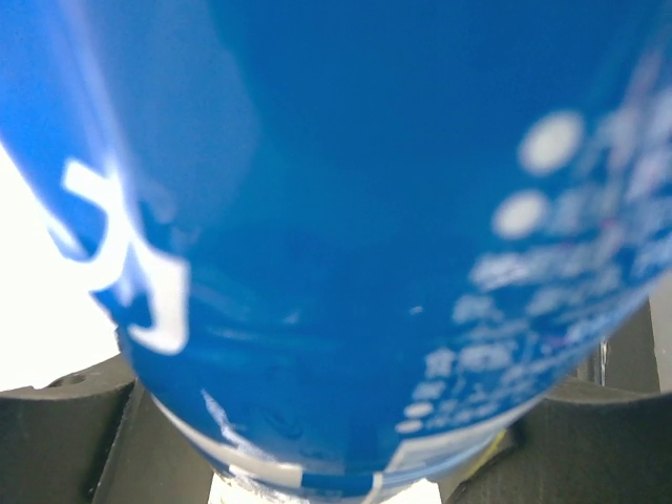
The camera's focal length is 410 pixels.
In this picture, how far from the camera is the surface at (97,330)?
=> 27.8 centimeters
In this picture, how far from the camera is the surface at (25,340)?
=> 26.5 centimeters
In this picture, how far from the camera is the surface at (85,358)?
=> 26.7 centimeters
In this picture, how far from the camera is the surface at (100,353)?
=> 27.1 centimeters
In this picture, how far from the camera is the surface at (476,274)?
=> 4.9 centimeters
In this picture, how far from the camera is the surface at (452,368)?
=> 5.6 centimeters
